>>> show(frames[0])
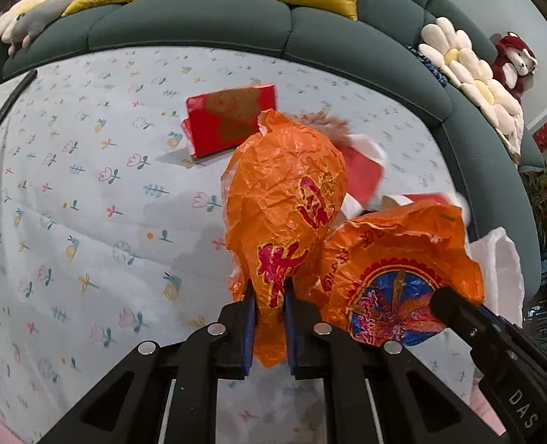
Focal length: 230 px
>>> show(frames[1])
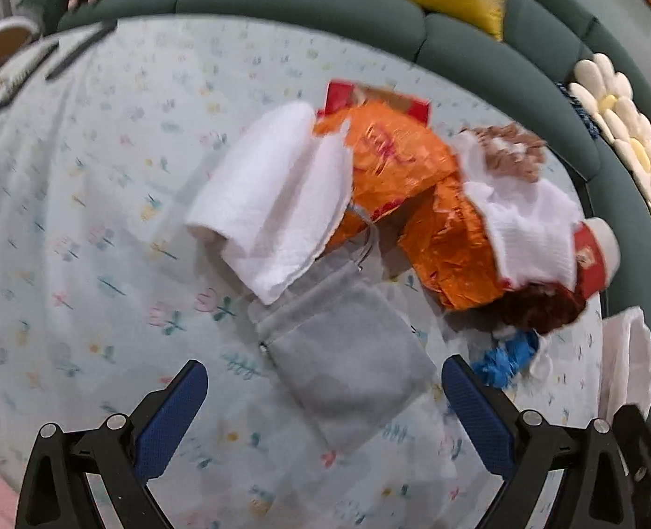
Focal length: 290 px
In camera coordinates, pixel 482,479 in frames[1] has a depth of 0.14 metres.
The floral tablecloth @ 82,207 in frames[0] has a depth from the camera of 0.15 metres.
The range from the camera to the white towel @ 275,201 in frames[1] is 0.13 metres.
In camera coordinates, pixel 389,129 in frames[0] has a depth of 0.29 metres.
